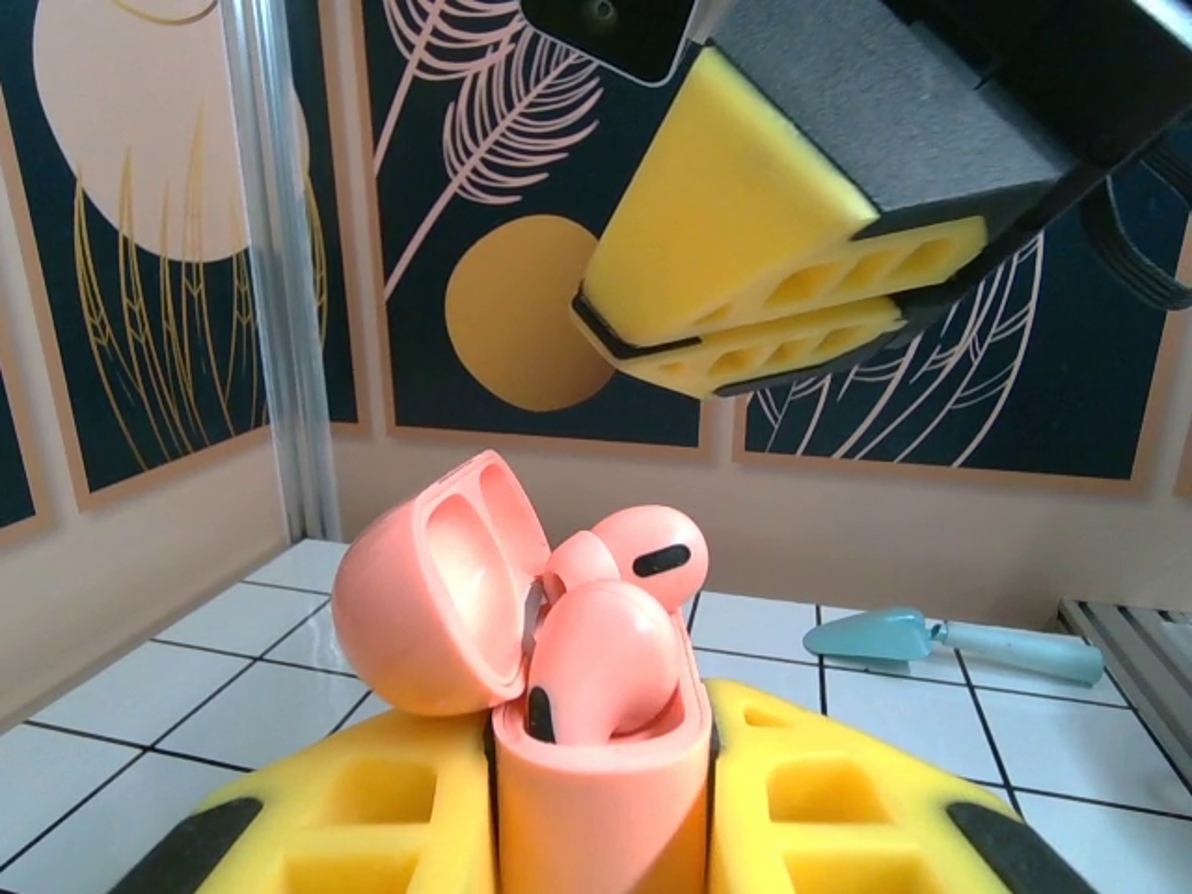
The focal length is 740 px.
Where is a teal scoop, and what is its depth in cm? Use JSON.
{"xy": [881, 636], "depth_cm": 53.3}
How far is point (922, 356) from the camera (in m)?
0.60
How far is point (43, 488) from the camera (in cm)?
51.4
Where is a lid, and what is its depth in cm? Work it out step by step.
Location: (433, 585)
Edge pixels: (394, 508), (513, 698)
Size in pixels = √((513 − 394)² + (698 − 508)²) = 224 px
True size ≈ 2.0 cm
Distance = focal length × true size / size in pixels = 740 × 2.0 / 224 = 6.6 cm
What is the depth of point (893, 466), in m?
0.64
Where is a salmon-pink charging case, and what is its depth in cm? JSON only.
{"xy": [600, 792], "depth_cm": 6.2}
